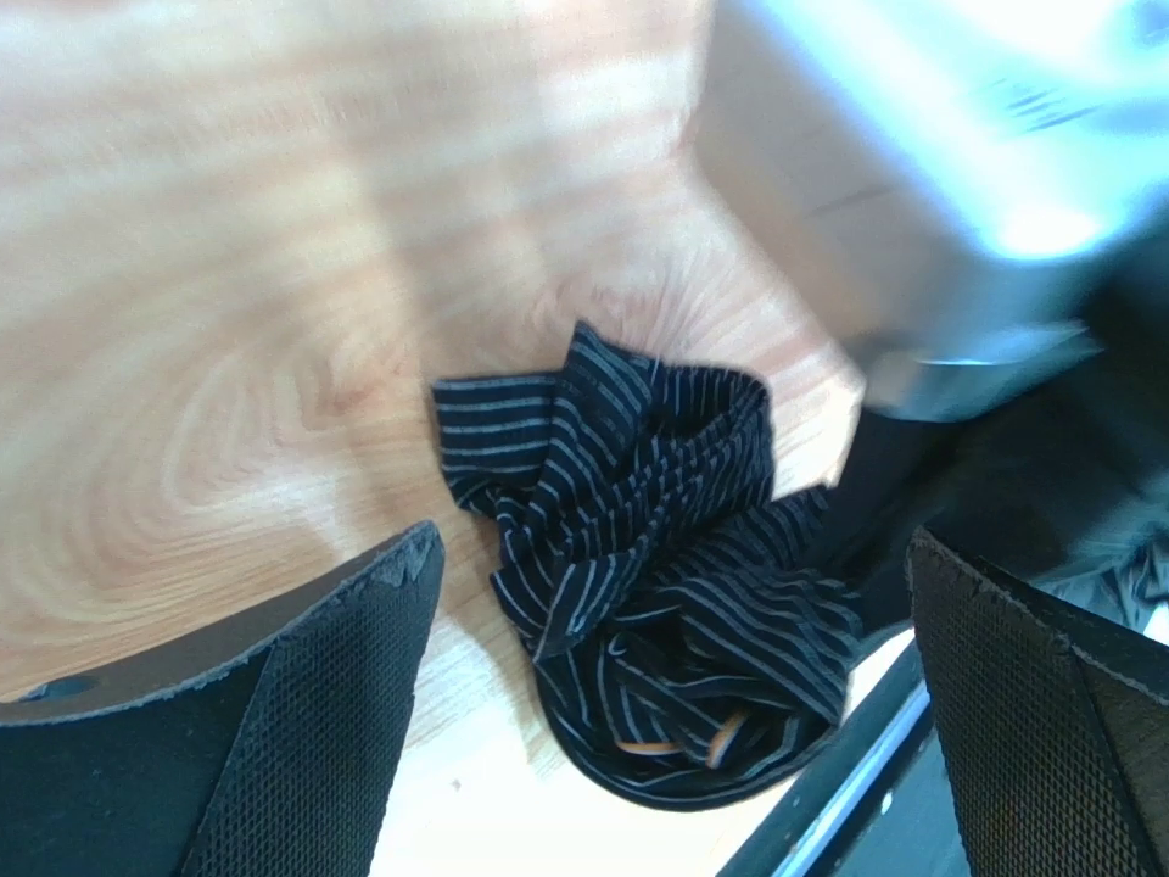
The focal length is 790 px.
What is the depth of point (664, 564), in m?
0.195
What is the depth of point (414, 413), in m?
0.184
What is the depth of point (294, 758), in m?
0.094
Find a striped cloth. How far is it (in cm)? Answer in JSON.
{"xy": [691, 637], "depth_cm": 17.3}
